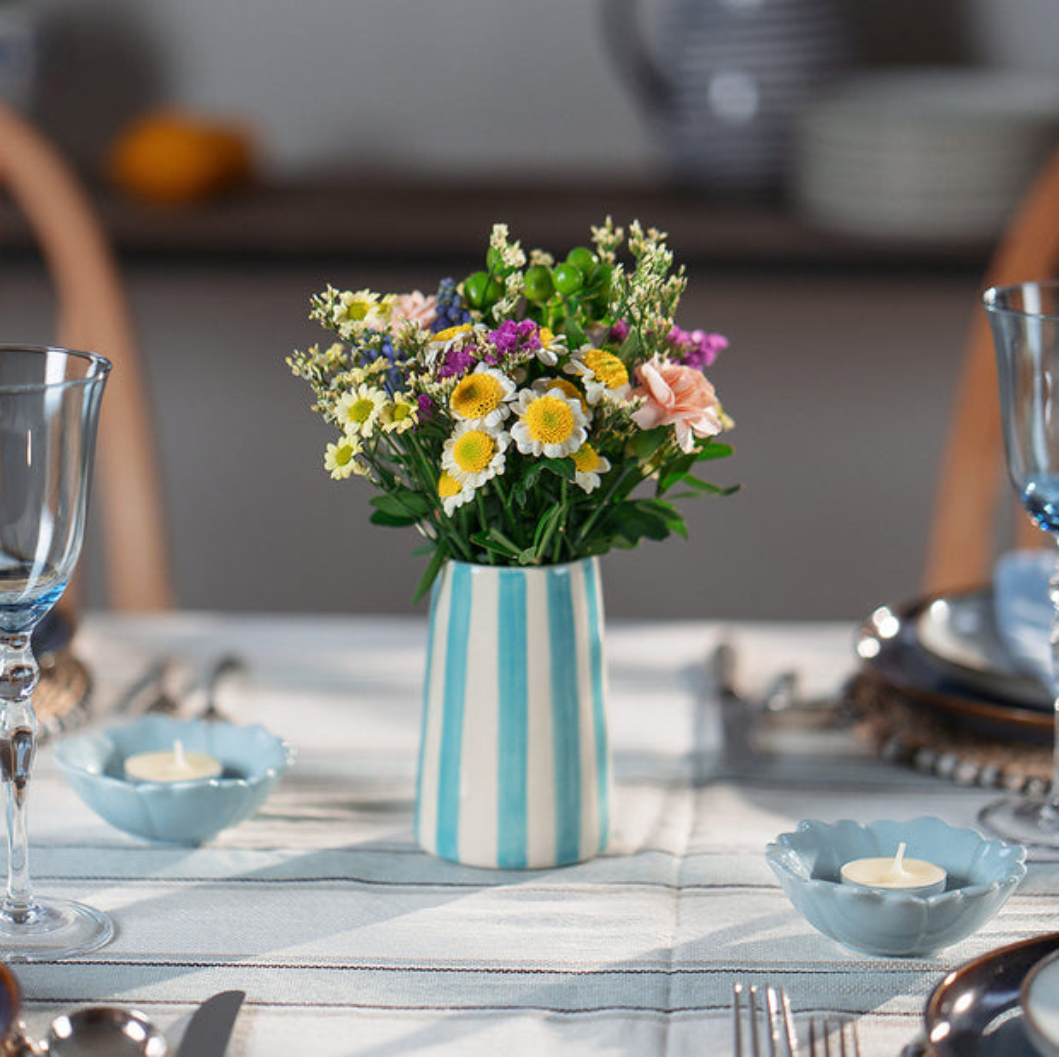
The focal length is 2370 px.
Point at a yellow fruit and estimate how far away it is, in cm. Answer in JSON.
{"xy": [178, 157], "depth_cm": 181.4}
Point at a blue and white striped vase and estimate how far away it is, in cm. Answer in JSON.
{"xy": [514, 716], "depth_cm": 97.9}
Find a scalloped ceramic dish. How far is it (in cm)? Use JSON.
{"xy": [895, 909], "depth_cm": 88.8}
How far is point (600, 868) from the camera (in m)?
0.988
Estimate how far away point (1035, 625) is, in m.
1.157
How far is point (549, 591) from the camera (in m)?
0.977
